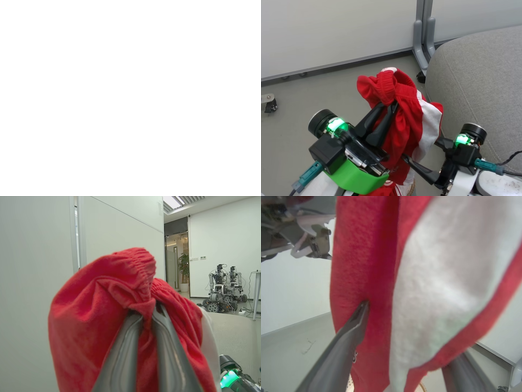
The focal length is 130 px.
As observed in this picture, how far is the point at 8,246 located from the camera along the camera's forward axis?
1.825 feet

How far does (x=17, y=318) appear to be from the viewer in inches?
23.34

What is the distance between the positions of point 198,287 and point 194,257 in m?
0.930

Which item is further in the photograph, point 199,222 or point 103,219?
point 199,222

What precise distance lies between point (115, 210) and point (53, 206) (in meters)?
0.444

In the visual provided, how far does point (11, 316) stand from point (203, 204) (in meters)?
4.424

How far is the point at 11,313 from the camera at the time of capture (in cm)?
57.7

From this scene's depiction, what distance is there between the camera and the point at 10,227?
0.556 m

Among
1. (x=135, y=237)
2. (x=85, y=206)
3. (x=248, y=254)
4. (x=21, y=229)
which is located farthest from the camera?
(x=248, y=254)

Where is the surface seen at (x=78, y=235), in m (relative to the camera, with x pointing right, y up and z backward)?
(-0.300, 0.339, -0.779)

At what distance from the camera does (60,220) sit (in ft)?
2.305

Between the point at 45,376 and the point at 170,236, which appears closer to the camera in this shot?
the point at 45,376

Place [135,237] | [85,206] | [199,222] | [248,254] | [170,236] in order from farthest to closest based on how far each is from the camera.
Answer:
[170,236]
[199,222]
[248,254]
[135,237]
[85,206]

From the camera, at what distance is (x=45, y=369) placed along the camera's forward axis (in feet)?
2.228

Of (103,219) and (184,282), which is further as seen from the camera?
(184,282)

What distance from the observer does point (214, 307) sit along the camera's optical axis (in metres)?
2.384

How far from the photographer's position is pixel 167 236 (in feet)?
15.077

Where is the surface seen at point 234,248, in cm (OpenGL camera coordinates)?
(265.8, 117.5, -309.3)

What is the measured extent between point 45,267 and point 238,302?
3.785 metres

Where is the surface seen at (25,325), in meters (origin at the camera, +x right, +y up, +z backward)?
(-0.461, -0.137, -0.616)

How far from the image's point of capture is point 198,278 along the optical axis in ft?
12.683

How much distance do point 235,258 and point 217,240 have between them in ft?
2.213

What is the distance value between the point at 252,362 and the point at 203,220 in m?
4.233
